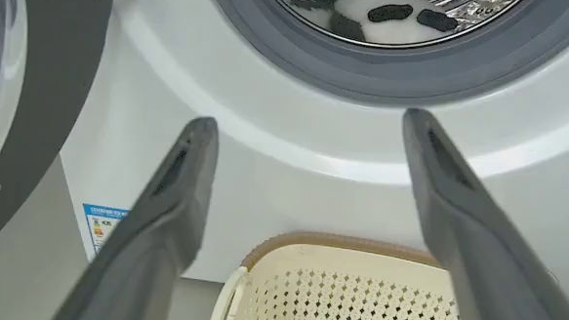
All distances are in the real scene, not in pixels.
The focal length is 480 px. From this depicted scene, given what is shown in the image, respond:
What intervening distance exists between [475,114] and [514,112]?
3.4cm

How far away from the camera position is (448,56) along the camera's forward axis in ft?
1.422

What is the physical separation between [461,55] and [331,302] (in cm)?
31.5

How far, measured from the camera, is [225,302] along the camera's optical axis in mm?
426

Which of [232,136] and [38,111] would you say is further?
[232,136]

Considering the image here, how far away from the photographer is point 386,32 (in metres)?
0.511

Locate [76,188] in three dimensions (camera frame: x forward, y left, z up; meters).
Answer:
(0.523, 0.222, -0.029)

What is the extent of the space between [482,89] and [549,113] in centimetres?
6.5

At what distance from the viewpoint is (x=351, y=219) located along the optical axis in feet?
1.654

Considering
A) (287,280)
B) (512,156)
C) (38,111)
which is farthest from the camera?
(287,280)

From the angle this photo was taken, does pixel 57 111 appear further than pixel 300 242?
No

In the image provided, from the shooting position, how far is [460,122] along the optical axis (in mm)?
429

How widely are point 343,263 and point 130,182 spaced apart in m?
0.240

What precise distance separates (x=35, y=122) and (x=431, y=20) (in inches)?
16.10

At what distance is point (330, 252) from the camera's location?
1.713ft

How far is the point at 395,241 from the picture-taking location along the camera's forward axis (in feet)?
1.699

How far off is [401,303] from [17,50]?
0.465 m

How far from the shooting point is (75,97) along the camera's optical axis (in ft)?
1.154

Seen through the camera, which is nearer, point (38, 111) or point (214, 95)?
point (38, 111)

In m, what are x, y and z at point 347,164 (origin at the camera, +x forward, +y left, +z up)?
(0.470, -0.060, -0.004)

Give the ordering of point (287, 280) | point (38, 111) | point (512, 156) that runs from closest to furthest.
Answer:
1. point (38, 111)
2. point (512, 156)
3. point (287, 280)

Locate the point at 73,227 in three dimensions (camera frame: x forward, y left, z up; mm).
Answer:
(681, 289, -91)

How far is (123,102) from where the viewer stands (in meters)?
0.438
